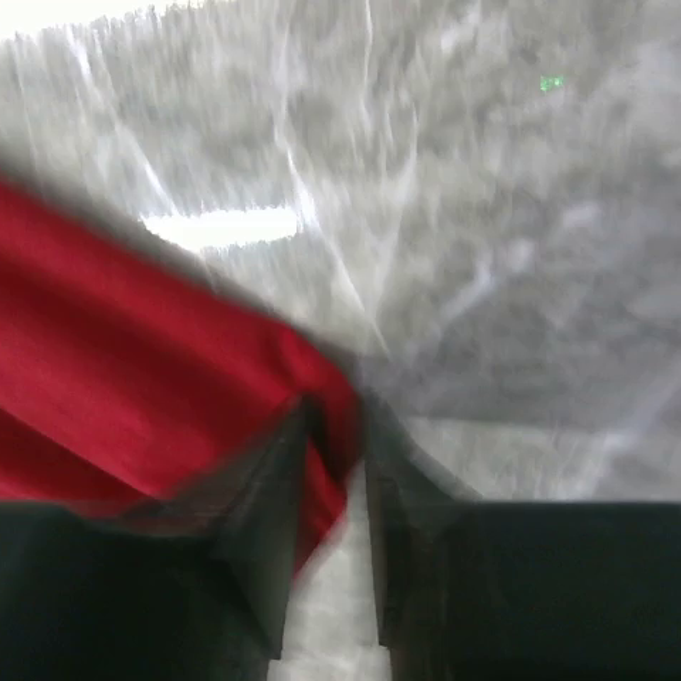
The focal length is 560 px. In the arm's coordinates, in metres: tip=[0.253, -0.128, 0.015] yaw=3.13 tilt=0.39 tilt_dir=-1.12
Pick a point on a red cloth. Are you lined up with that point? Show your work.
Red cloth: pixel (65, 372)
Going straight down, the gripper lands at: (334, 403)
Offset right in the image ≈ -0.075 m
Offset up in the image ≈ 0.005 m
Image right, in the arm's axes = (cos(yaw), sin(yaw)) = (cos(3.13), sin(3.13)) = (-1.000, 0.012)
Image up, in the arm's axes = (-sin(yaw), cos(yaw)) = (-0.012, -1.000)
Move = offset right · image right + offset up · image up = -0.075 · (-1.000, 0.012) + 0.005 · (-0.012, -1.000) = (0.075, -0.006) m
Target = tip + move = (0.253, -0.128) + (0.075, -0.006) = (0.328, -0.134) m
Length of the move = √(0.075² + (-0.006)²) = 0.075 m
Lined up (within 0.02 m)? 0.075 ≥ 0.02, so no
